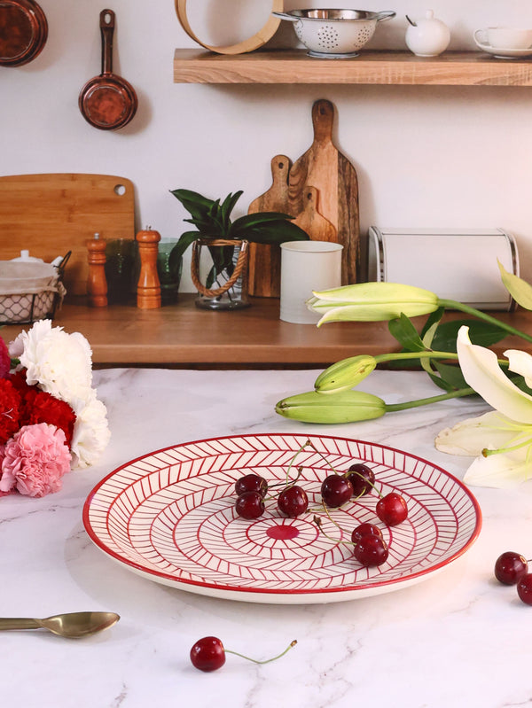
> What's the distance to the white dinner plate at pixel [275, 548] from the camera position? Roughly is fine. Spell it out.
ninety-eight centimetres
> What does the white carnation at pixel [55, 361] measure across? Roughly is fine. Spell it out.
eight centimetres
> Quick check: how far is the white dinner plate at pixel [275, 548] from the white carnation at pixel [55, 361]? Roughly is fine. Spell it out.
twenty-six centimetres
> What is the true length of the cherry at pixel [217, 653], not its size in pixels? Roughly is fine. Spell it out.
seven centimetres
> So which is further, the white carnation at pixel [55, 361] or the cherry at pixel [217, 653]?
the white carnation
